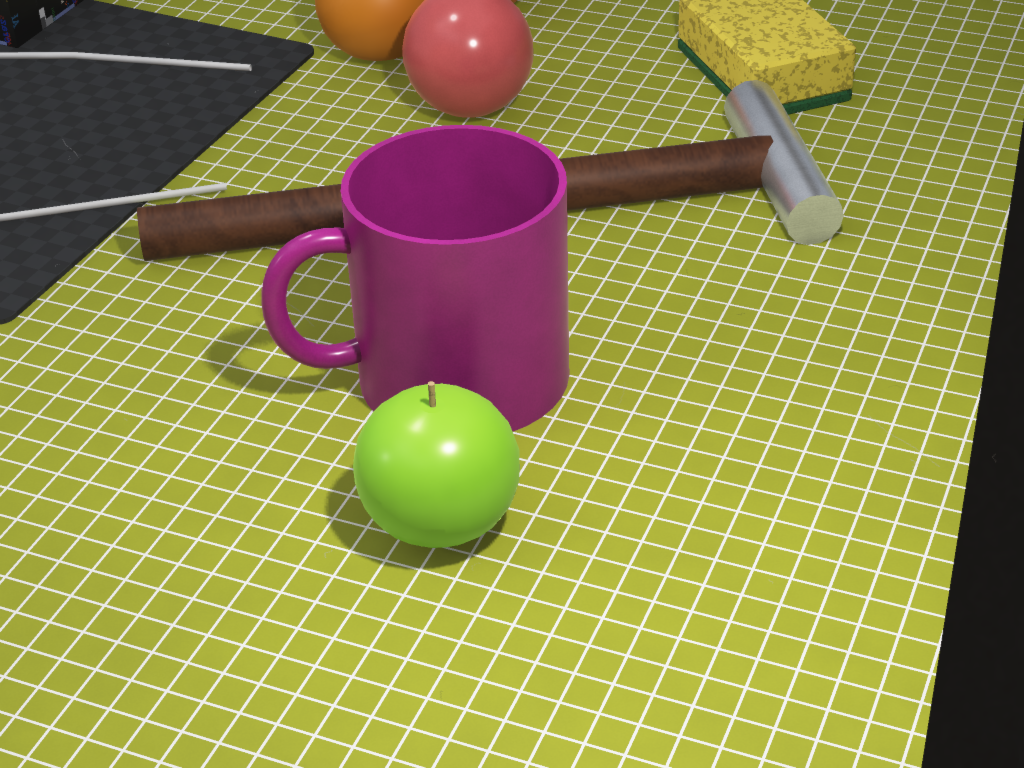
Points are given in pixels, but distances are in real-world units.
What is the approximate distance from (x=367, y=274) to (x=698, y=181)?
0.22 meters

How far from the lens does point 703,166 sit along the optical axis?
88.1 centimetres

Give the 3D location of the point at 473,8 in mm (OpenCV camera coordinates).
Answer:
(-19, -185, 922)

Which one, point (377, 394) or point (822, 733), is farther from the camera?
point (377, 394)

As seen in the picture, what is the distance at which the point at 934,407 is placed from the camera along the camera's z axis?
766 mm

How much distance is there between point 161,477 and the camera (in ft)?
2.45

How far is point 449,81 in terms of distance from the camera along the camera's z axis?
0.93 metres

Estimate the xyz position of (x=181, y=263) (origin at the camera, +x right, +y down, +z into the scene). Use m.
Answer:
(-0.153, -0.056, 0.866)

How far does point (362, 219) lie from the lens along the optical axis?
0.71 m

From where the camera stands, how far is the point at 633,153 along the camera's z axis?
883mm

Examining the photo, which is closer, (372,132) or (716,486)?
(716,486)

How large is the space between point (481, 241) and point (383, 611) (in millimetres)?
142

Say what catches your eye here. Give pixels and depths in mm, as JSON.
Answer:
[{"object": "hammer", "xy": [590, 185], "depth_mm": 875}, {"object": "ball", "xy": [468, 54], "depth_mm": 919}]

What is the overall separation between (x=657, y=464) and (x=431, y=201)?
0.15 meters

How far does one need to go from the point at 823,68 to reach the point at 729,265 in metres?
0.15

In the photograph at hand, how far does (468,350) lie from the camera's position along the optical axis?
0.73 metres

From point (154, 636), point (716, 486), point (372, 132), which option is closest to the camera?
point (154, 636)

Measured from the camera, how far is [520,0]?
1.07 m
